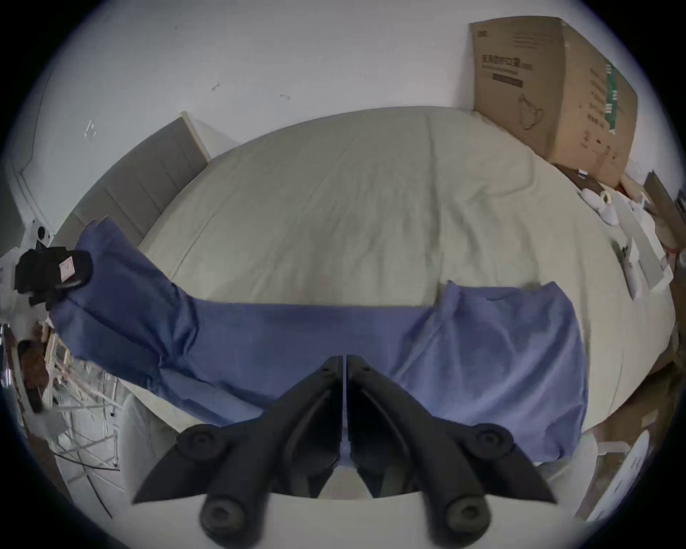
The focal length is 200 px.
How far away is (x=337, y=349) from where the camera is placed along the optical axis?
0.179m

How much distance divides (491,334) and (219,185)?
76.1 centimetres

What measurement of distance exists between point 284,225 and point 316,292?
0.151 meters

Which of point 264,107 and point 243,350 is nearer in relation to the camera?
point 243,350

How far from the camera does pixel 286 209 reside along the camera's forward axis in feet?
1.149

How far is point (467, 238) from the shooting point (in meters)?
0.233

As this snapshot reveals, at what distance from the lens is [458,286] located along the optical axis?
183 millimetres

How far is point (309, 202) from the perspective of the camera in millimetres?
348

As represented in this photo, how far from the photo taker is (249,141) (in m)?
0.907

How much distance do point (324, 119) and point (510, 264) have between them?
3.090 ft

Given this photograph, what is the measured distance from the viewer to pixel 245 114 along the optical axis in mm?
774

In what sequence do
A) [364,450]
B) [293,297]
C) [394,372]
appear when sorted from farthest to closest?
1. [293,297]
2. [394,372]
3. [364,450]

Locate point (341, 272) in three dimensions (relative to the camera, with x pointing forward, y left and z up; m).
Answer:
(0.246, 0.002, 0.003)

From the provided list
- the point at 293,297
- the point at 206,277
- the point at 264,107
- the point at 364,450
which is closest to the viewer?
the point at 364,450

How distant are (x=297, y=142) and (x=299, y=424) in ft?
2.475

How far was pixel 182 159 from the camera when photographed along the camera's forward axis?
2.413ft

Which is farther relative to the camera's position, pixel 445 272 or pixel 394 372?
pixel 445 272

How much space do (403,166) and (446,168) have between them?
0.087 meters

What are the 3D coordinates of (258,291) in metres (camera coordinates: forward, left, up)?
(0.258, 0.114, -0.022)

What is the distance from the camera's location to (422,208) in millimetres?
279

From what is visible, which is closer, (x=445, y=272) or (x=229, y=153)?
(x=445, y=272)

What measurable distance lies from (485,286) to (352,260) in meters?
0.164

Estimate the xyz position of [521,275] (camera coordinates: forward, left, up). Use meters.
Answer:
(0.187, -0.219, 0.000)
